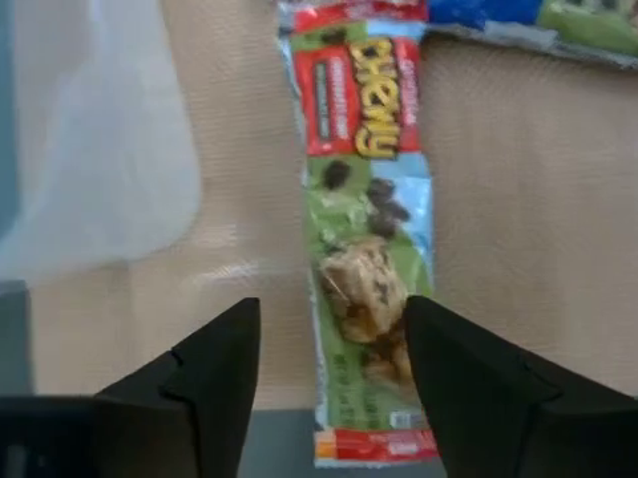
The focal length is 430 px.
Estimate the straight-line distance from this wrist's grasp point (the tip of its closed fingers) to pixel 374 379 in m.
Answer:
0.026

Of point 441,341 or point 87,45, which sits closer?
point 441,341

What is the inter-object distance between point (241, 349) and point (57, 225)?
106 mm

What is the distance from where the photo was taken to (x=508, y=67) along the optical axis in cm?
14.0

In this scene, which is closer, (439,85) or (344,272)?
(344,272)

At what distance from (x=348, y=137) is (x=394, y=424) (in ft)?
0.271

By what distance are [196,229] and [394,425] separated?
0.289 ft

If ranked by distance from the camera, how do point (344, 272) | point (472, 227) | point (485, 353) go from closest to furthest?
point (485, 353) → point (344, 272) → point (472, 227)

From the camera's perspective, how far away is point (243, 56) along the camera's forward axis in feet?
0.479

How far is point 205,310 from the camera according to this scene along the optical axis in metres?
0.145

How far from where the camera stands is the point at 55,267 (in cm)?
14.8

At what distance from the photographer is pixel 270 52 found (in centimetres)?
14.5

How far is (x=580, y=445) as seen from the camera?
0.170 ft

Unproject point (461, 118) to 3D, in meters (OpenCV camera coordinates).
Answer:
(0.046, -0.039, 0.141)

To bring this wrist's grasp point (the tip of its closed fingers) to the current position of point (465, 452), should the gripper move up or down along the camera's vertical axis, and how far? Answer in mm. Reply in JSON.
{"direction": "down", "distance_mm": 18}

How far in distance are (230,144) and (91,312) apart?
0.077 meters

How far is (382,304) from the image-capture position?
11.8 centimetres

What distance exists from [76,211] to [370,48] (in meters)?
0.113

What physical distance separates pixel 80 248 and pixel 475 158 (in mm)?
137

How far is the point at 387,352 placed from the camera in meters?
0.120

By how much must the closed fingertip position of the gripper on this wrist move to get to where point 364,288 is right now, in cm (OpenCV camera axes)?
(0.8, -0.7, 0.8)

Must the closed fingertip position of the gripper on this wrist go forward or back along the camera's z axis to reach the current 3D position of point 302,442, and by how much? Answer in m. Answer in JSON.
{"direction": "forward", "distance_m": 0.030}

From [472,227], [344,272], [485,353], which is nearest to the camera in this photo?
[485,353]

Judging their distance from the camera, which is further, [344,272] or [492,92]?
[492,92]

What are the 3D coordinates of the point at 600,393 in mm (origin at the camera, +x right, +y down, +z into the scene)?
(40, 22, 63)

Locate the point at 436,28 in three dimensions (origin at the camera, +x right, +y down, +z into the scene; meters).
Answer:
(0.034, -0.062, 0.128)

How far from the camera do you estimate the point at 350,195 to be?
121mm
